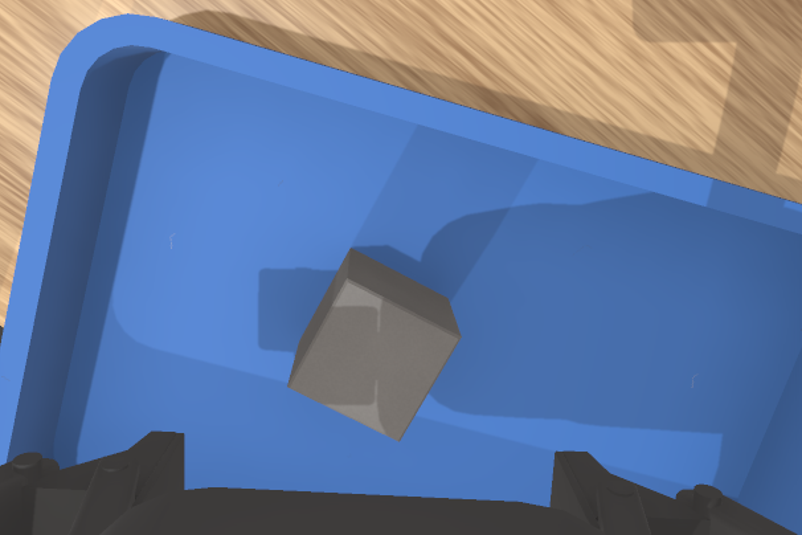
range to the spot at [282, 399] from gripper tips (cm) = 10.9
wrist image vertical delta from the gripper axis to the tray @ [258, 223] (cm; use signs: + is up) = 3.6
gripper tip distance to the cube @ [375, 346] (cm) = 6.3
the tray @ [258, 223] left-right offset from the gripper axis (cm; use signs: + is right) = -3.8
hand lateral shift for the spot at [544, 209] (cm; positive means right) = 5.6
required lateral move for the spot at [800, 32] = right
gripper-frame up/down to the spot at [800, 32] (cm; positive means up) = 9.8
